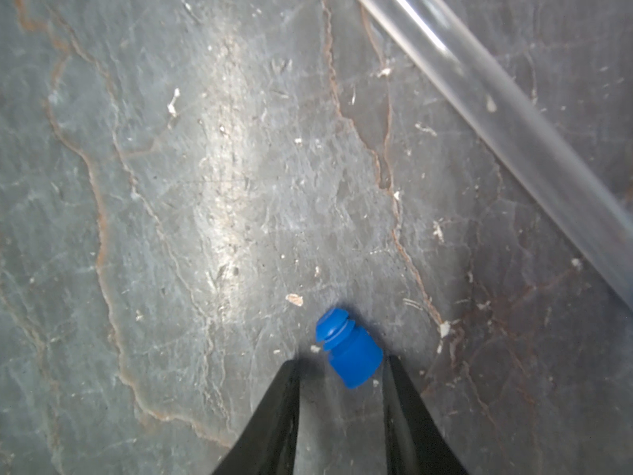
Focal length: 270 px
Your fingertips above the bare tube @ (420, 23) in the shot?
No.
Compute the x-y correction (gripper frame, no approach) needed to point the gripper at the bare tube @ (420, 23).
Right by 2.5 cm; up by 10.5 cm.
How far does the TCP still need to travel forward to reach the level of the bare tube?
3.9 cm.
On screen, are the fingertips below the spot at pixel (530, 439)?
No.
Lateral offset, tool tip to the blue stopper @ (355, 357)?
Right by 0.6 cm.
